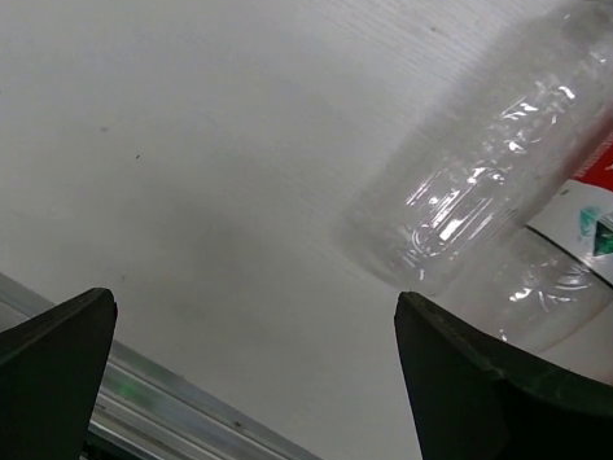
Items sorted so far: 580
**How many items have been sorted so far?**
580 items

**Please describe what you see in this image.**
Two dark gripper fingers are over a pale surface with a metal rail along its edge, and clear, shiny plastic with a red and white label lies on the right.

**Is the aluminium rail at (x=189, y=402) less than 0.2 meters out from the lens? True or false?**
False

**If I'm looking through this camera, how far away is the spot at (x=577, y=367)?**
0.362 meters

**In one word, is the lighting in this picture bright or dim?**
Dim

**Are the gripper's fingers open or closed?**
They are open.

